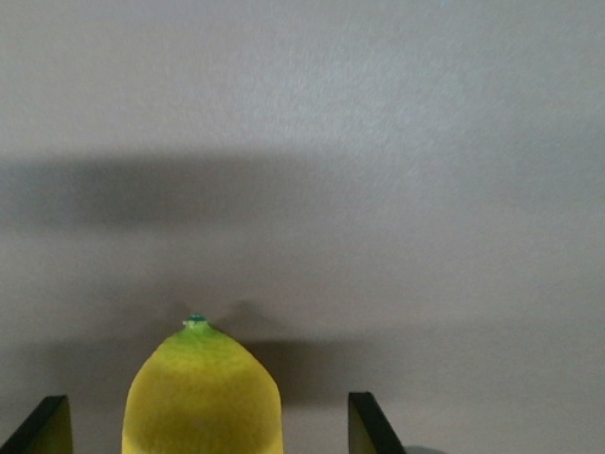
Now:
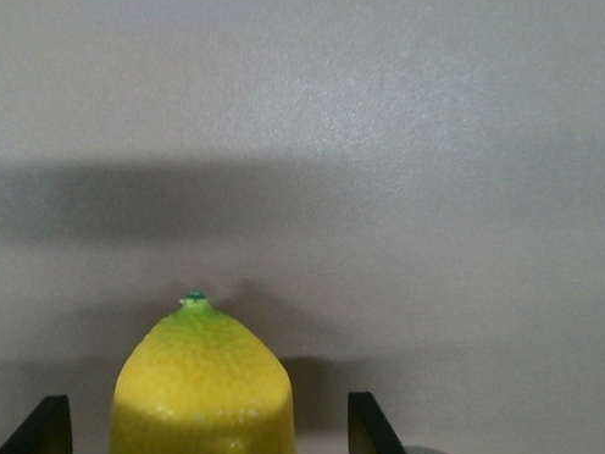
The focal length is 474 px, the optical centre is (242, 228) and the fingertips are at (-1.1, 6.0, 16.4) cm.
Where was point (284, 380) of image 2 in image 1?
[274, 391]
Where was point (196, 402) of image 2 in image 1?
[197, 410]
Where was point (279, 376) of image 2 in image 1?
[270, 388]
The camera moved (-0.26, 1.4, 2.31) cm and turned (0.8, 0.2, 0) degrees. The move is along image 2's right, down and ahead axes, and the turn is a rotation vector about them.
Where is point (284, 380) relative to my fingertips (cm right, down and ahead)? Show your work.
Match in image 1: (274, 391)
Lens distortion: small
Without the rotation = (274, 391) rotated by (-0.8, -0.2, 0) degrees = (272, 398)
Disparity in y = 398 - 380 = 18 px
Pixels from centre = 398 - 228 = 170 px
Depth = (focal length * move down - pixels from centre * move ahead) / disparity = (474 * 1.4 - 170 * 2.31) / 18 = (663.6 - 392.7) / 18 = 270.9 / 18 = 15.0 cm
Right of the camera = (x - centre x) * depth / focal length = (284 - 242) * 15.0 / 474 = 1.3 cm
Down from the camera = (y - centre y) * depth / focal length = (380 - 228) * 15.0 / 474 = 4.8 cm
Offset = (right, down, depth) - fingertips = (1.3, 4.8, 15.0) - (-1.1, 6.0, 16.4) = (2.4, -1.2, -1.4) cm
Between the fingers? maybe
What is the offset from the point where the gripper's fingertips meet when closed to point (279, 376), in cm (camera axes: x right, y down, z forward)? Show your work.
Match in image 1: (270, 388)
Lens distortion: small
Without the rotation = (270, 388) rotated by (-0.8, -0.2, 0) degrees = (268, 395)
Disparity in y = 395 - 376 = 19 px
Pixels from centre = 395 - 228 = 167 px
Depth = (focal length * move down - pixels from centre * move ahead) / disparity = (474 * 1.4 - 167 * 2.31) / 19 = (663.6 - 385.77) / 19 = 277.83 / 19 = 14.6 cm
Right of the camera = (x - centre x) * depth / focal length = (279 - 242) * 14.6 / 474 = 1.1 cm
Down from the camera = (y - centre y) * depth / focal length = (376 - 228) * 14.6 / 474 = 4.6 cm
Offset = (right, down, depth) - fingertips = (1.1, 4.6, 14.6) - (-1.1, 6.0, 16.4) = (2.2, -1.4, -1.8) cm
Between the fingers? maybe
